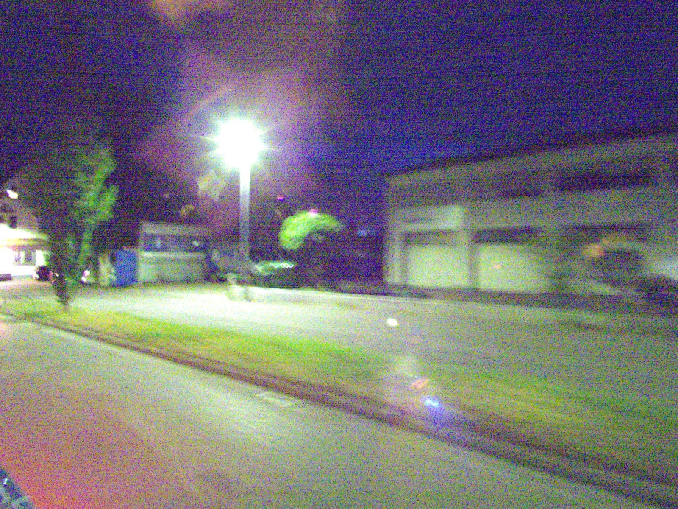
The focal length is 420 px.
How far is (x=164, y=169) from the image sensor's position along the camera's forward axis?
1271 inches

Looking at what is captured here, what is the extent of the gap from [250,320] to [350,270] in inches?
933

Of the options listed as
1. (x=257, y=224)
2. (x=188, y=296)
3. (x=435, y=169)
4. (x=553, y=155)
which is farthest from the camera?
(x=257, y=224)

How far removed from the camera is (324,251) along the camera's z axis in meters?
16.5

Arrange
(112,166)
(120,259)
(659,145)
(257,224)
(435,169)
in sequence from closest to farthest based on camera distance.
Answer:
(112,166)
(659,145)
(435,169)
(120,259)
(257,224)

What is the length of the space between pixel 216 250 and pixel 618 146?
2194cm

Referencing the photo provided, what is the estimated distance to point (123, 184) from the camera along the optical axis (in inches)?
1152

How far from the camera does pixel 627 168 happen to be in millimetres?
16912

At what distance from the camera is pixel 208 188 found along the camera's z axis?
1567 inches

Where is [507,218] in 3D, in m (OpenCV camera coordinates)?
(7.67, -1.60, 19.67)

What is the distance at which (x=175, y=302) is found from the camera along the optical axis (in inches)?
665

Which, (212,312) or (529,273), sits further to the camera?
(529,273)

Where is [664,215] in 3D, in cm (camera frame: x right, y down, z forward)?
(1196, -140, 1605)

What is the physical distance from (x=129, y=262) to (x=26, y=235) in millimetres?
25312

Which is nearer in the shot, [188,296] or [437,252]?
[188,296]

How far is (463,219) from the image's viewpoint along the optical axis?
68.9 ft

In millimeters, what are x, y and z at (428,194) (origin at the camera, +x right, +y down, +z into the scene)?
(4672, -3084, 22361)

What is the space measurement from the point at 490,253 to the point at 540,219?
8.86ft

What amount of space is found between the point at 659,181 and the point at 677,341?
444 inches

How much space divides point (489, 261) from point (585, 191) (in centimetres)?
492

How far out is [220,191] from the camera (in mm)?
37320

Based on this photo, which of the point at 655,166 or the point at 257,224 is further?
the point at 257,224

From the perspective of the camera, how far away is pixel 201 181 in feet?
140
